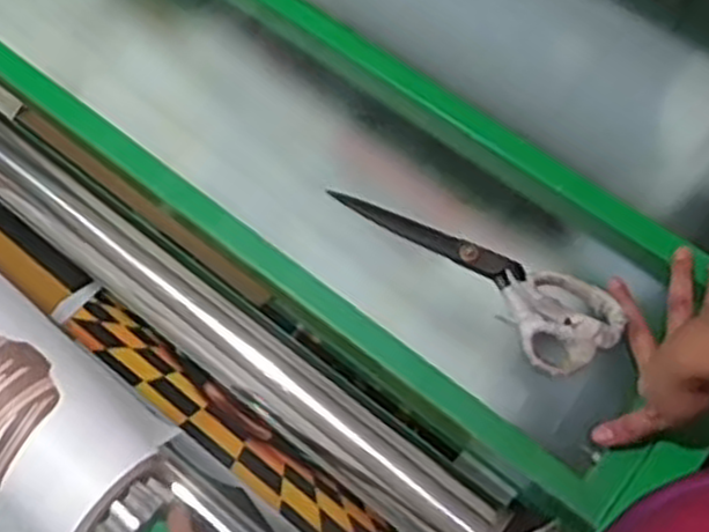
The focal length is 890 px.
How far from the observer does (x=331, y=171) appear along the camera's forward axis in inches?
45.98

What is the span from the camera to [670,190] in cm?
119.5

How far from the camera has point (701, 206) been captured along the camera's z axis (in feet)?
3.899

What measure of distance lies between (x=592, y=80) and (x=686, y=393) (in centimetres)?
60.0

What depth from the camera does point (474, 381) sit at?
3.632ft

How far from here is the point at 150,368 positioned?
132.5cm

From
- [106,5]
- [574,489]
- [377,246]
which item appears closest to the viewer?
[574,489]

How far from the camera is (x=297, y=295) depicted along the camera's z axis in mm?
845

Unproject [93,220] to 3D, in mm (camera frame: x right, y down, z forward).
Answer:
(-262, -46, 881)

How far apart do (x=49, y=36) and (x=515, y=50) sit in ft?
2.273

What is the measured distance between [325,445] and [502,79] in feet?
2.090

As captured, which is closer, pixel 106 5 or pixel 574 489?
pixel 574 489

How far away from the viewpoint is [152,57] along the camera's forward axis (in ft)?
4.147

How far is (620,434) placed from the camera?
76.2cm

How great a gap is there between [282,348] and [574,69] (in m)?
0.605

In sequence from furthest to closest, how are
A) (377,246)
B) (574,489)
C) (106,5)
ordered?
(106,5)
(377,246)
(574,489)

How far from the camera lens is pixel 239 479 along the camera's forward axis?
122.9 centimetres

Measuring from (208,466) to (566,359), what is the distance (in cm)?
61.4

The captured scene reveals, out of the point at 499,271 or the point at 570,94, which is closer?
the point at 499,271

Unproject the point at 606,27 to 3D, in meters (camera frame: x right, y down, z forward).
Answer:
(0.323, -0.306, 1.152)

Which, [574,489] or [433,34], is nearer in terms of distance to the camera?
[574,489]

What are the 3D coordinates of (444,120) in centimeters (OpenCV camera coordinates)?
(9.3, -15.0, 92.5)

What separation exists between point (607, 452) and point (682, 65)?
576 mm
